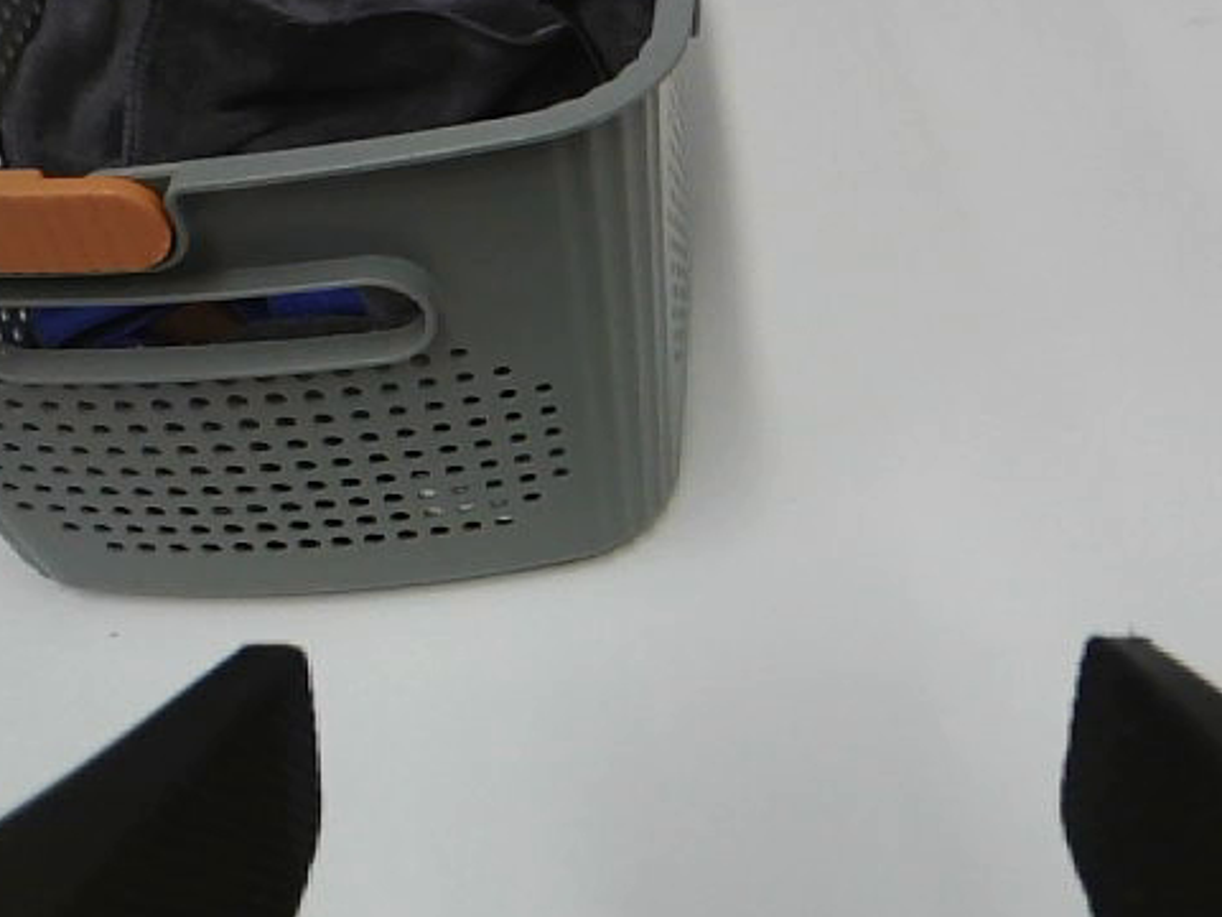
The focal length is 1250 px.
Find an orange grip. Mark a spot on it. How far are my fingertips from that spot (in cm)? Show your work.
Where the fingertips would meet: at (689, 730), depth ≈ 12.1 cm
Orange grip: at (21, 225), depth ≈ 27.9 cm
Ahead = object depth - fingertip depth = 27.9 - 12.1 = 15.8 cm
Right of the fingertips ≈ -14.7 cm
Down from the fingertips ≈ -7.0 cm
Distance = √(ahead² + right² + down²) = √(15.8² + (-14.7)² + (-7.0)²) = 22.7 cm
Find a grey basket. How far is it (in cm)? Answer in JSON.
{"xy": [316, 459], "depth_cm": 36.3}
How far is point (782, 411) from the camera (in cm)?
47.4
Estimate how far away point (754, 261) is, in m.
0.530
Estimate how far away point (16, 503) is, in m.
0.382
